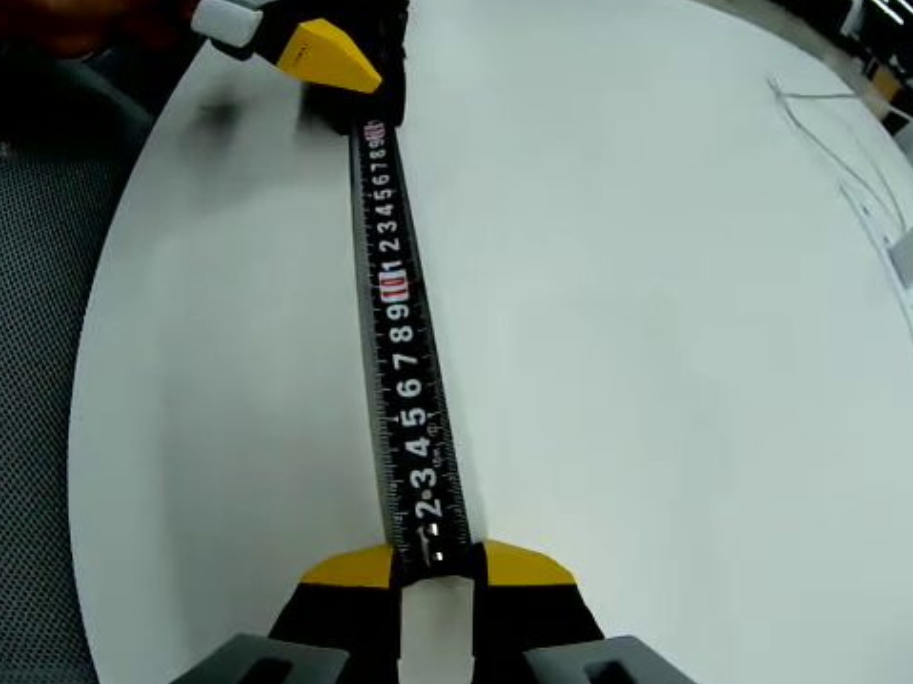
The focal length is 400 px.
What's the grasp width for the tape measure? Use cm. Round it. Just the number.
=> 2
